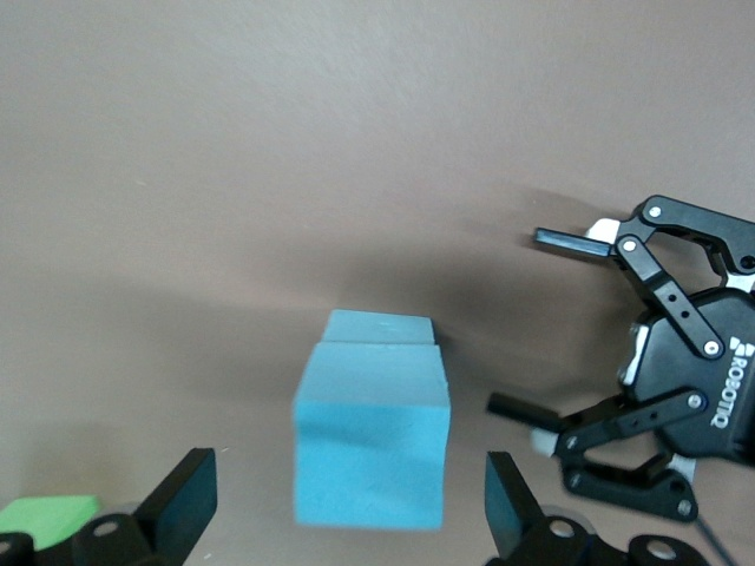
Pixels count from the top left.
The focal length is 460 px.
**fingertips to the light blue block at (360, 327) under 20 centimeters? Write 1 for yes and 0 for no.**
1

